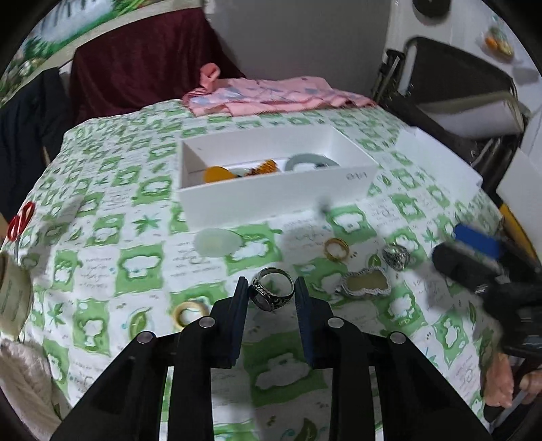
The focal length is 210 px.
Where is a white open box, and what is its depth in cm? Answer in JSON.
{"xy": [271, 190], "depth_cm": 16.3}
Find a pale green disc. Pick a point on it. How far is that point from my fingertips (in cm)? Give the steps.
Where the fingertips would meet: pixel (272, 285), depth: about 13.1 cm
Pale green disc: pixel (217, 241), depth: about 16.4 cm
Ahead = object depth - fingertip depth = 16.4 - 13.1 = 3.3 cm
Right of the fingertips: about -4.4 cm
Down from the fingertips: about -2.6 cm
Distance = sqrt(ahead^2 + right^2 + down^2) = sqrt(3.3^2 + (-4.4)^2 + (-2.6)^2) = 6.1 cm
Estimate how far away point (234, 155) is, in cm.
22.6
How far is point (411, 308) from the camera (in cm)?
13.1
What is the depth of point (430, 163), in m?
0.269
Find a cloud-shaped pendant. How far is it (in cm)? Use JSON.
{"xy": [366, 282], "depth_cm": 14.4}
